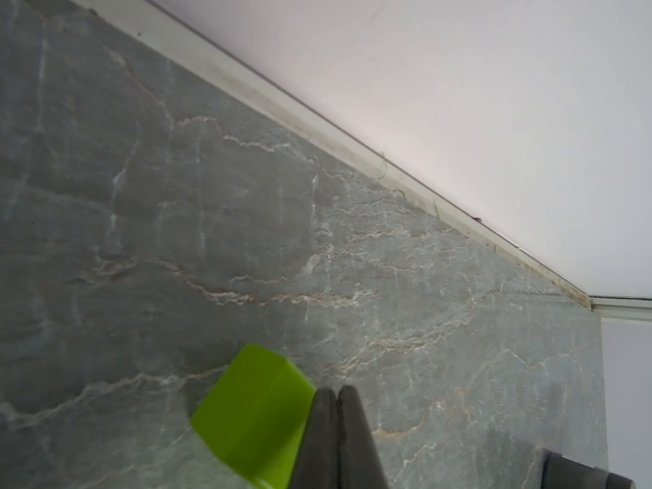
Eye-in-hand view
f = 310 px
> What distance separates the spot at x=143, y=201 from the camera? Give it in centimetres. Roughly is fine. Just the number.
10
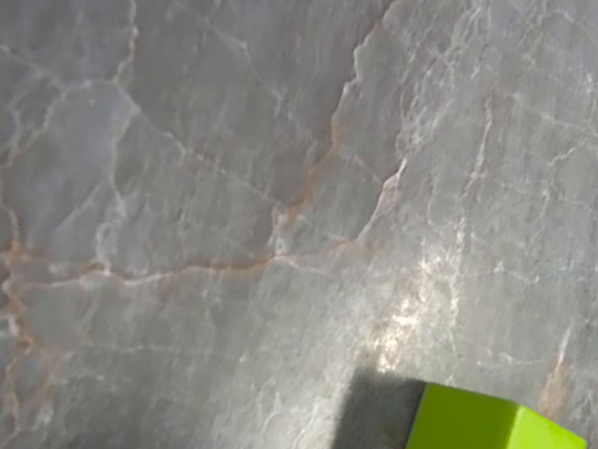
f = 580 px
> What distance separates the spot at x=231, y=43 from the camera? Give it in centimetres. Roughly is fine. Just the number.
12
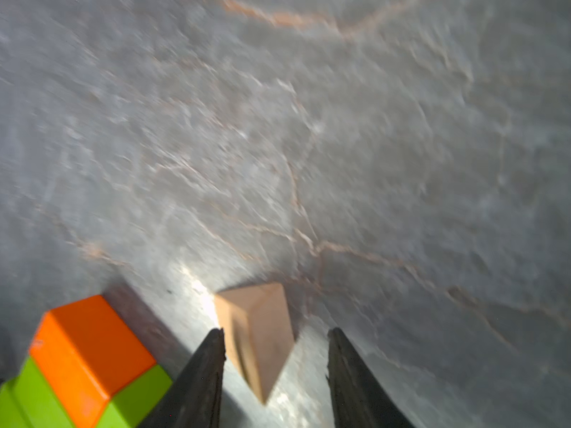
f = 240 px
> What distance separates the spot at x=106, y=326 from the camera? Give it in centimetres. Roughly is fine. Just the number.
14
